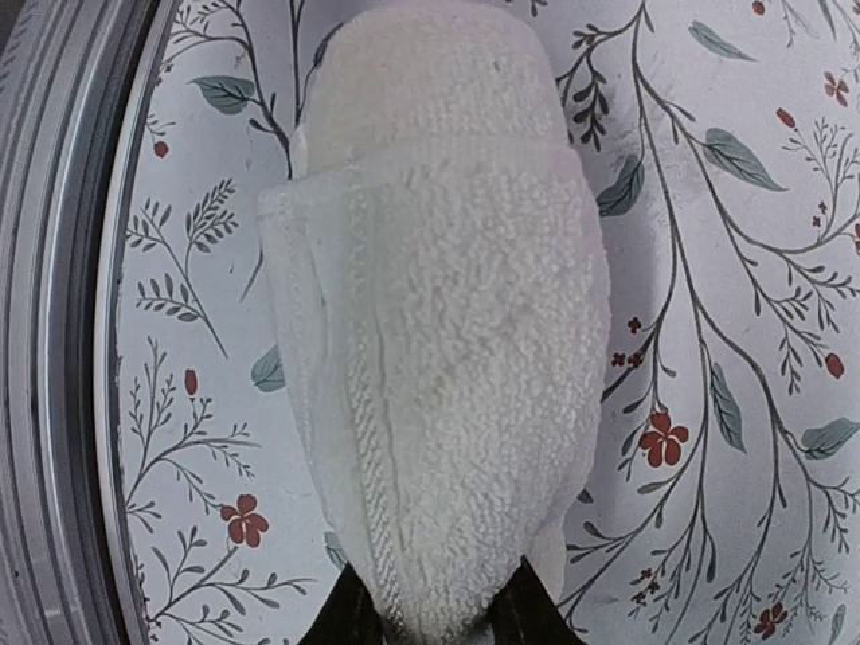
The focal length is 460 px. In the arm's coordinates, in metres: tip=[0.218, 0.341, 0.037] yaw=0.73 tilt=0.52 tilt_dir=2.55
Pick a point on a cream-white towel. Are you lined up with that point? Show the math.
Cream-white towel: at (434, 249)
Going straight down, the gripper lands at: (452, 509)
Offset right in the picture ≈ 0.005 m (measured in the arm's xy plane; from this camera angle, the point appears left of the landing spot)
Offset up in the picture ≈ 0.060 m
Picture right, in the arm's axes = (cos(yaw), sin(yaw)) = (cos(0.73), sin(0.73)) = (0.745, 0.667)
Picture up, in the arm's axes = (-sin(yaw), cos(yaw)) = (-0.667, 0.745)
Move = offset right × picture right + offset up × picture up = 0.005 × (0.745, 0.667) + 0.060 × (-0.667, 0.745) = (-0.036, 0.048) m
New position = tip + move = (0.218, 0.341) + (-0.036, 0.048) = (0.182, 0.389) m
Distance to move = √((-0.036)² + 0.048²) = 0.060 m
Lined up (within 0.02 m)? 0.060 ≥ 0.02, so no
